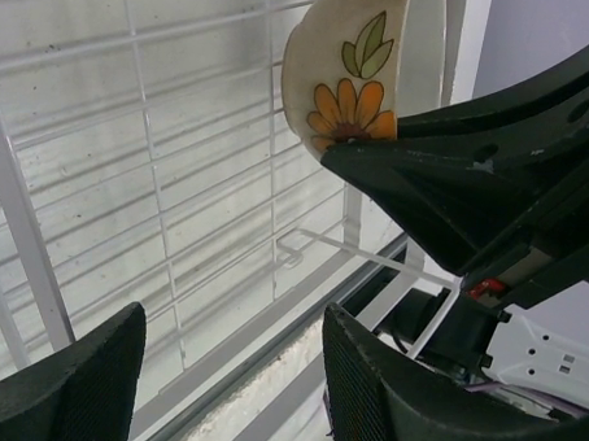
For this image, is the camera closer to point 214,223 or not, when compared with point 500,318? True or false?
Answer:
true
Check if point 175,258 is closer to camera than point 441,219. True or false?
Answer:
false
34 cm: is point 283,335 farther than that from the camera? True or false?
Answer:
true
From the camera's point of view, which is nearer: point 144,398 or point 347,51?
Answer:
point 347,51
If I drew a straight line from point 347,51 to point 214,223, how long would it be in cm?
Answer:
15.7 cm
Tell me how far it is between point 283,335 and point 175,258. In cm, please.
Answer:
18.5 cm
